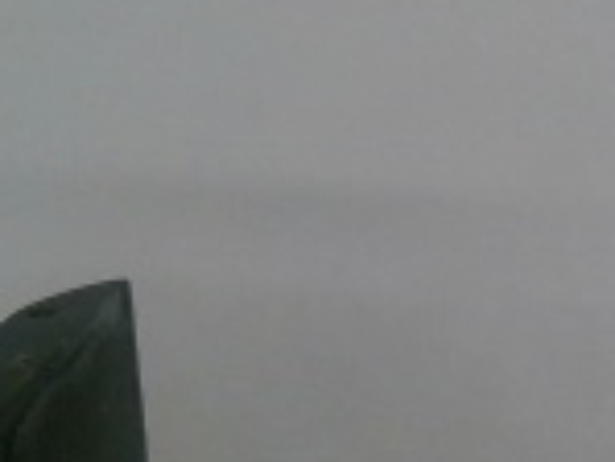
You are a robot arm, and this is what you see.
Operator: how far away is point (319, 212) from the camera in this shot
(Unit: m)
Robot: The estimated depth of point (319, 212) from the camera is 0.170 m.
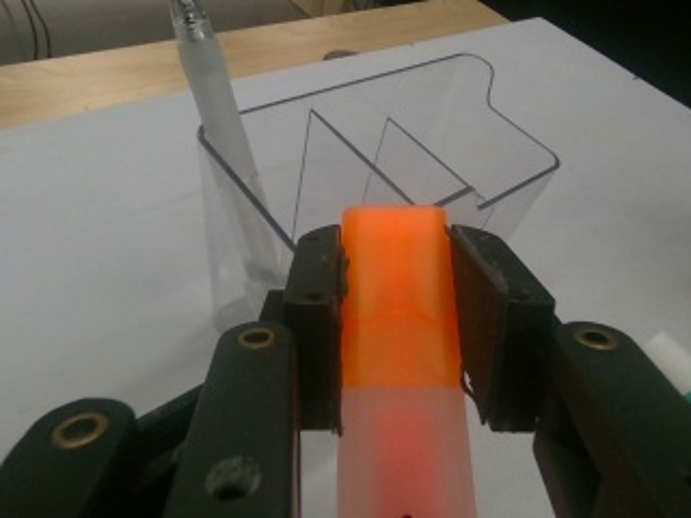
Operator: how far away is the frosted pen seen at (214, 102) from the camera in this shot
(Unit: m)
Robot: The estimated depth of the frosted pen seen at (214, 102) from the camera is 0.127 m.
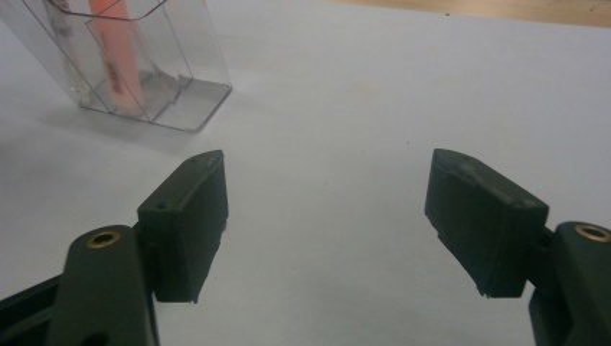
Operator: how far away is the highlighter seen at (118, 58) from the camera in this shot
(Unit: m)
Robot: The estimated depth of the highlighter seen at (118, 58) from the camera is 0.192 m.
